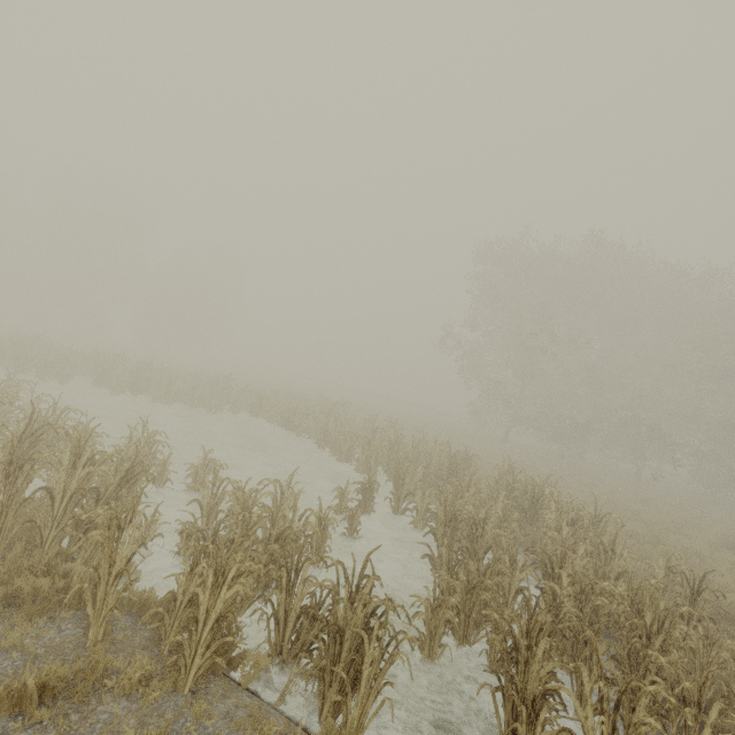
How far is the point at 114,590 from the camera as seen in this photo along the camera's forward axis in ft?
13.9

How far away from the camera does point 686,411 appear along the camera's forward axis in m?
26.8

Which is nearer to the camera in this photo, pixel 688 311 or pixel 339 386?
pixel 688 311

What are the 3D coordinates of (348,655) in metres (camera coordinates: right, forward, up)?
(-0.22, 4.27, -3.34)

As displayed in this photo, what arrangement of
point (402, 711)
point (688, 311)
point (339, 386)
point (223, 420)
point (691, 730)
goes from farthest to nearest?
point (339, 386) → point (688, 311) → point (223, 420) → point (402, 711) → point (691, 730)

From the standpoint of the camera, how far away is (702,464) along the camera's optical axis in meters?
24.3

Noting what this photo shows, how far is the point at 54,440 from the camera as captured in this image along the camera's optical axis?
8461 millimetres

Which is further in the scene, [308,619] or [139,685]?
[308,619]

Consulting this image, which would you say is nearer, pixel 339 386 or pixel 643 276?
pixel 643 276

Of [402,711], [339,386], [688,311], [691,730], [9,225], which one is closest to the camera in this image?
[691,730]

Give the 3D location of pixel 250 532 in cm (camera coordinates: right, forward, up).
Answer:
(-207, 652, -292)

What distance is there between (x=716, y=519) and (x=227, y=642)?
24.7 meters

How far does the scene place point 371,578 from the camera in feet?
15.6

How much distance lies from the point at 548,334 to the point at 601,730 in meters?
23.4

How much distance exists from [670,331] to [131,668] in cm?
3397

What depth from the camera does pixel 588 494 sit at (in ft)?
58.4

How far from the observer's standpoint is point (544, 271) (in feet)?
92.0

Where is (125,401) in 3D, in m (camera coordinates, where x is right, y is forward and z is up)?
(-12.52, 19.03, -1.75)
